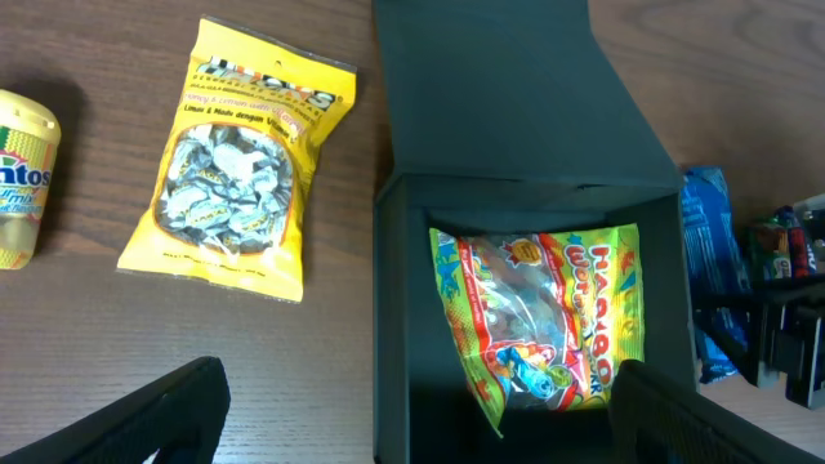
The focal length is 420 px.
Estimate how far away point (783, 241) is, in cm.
36.2
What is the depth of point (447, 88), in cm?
28.1
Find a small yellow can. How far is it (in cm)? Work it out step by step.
Pixel: (30, 129)
Opposite edges: (30, 99), (30, 258)
Apparent size = 258 - 99 = 159 px
Real size ≈ 8.6 cm
Depth = focal length * real size / apparent size = 420 * 8.6 / 159 = 22.7 cm
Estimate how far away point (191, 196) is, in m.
0.252
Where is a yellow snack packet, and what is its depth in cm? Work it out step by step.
Pixel: (267, 97)
Opposite edges: (209, 281), (289, 47)
Apparent size = sqrt((289 - 209)^2 + (281 - 47)^2) = 247 px
Real size ≈ 15.6 cm
Depth = focal length * real size / apparent size = 420 * 15.6 / 247 = 26.5 cm
